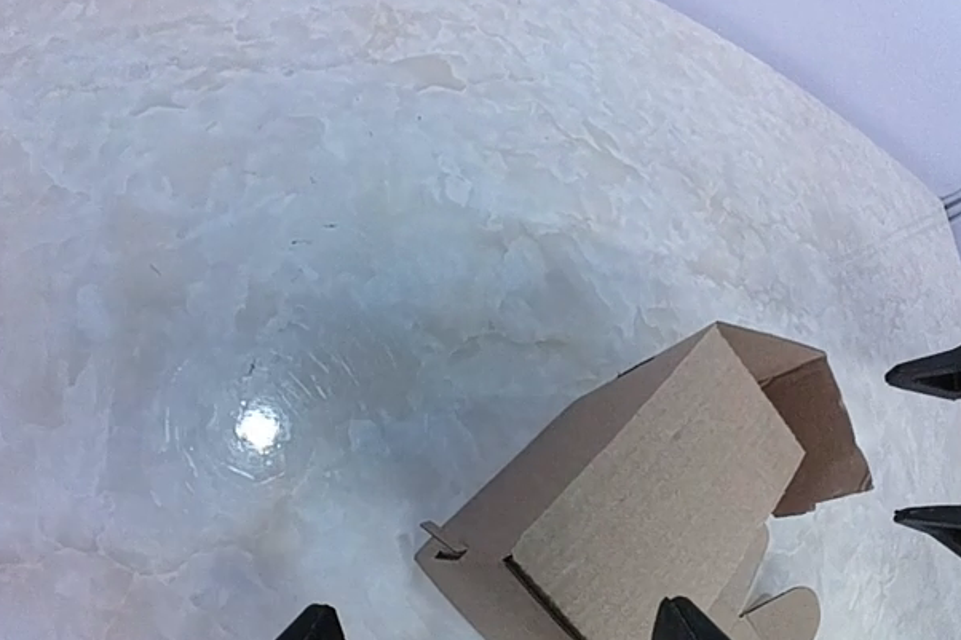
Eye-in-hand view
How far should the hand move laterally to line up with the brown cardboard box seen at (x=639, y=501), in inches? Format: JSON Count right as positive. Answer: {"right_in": 1.6}
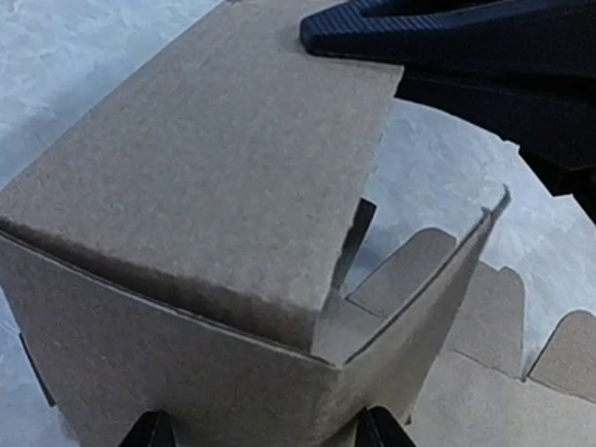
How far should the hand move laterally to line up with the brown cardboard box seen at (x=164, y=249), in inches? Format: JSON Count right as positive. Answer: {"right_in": -0.6}
